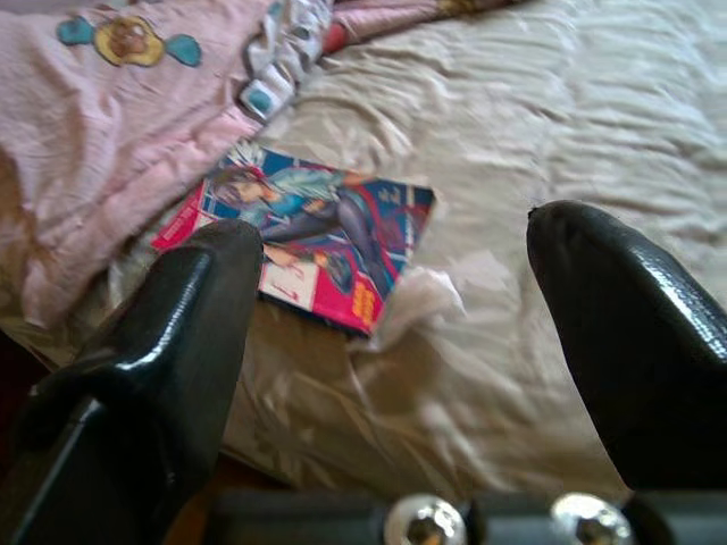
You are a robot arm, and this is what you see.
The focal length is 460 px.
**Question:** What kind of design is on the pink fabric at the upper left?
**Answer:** It has a cartoon-like design in yellow, brown and teal.

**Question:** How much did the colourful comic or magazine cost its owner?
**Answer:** Can't tell from the photo.

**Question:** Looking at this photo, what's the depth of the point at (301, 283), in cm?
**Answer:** 37.5 centimeters

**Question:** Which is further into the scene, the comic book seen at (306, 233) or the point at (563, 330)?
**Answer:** the comic book seen at (306, 233)

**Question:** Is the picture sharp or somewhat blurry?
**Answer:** It is somewhat blurry and soft, so fine details are hard to make out.

